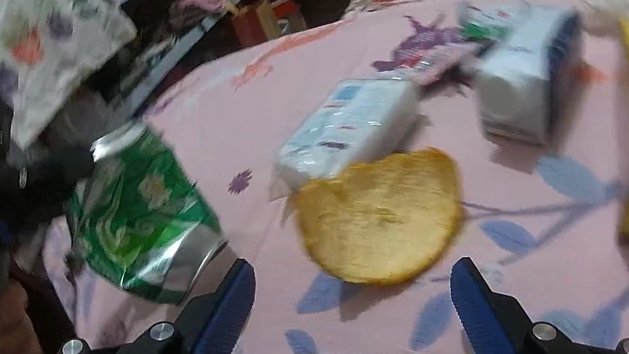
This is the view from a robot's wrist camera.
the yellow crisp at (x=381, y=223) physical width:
79 millimetres.
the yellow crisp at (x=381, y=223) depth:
159 millimetres.
